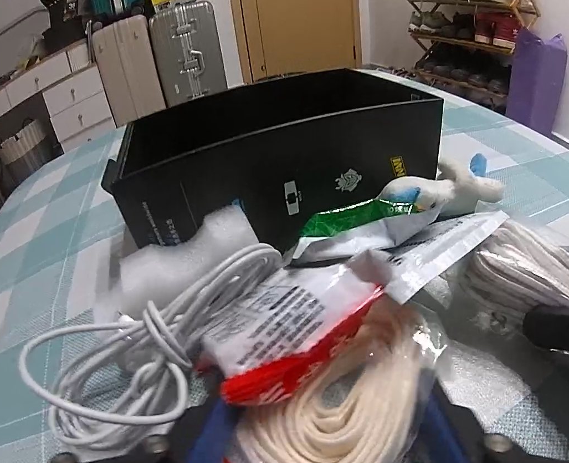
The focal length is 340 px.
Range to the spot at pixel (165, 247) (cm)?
15.6cm
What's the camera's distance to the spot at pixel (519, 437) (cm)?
9.0cm
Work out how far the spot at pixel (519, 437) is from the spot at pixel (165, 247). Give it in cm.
17.5cm
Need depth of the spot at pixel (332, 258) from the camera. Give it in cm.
13.1cm
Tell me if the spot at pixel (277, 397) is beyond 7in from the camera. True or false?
False
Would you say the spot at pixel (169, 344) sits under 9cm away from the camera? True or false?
False
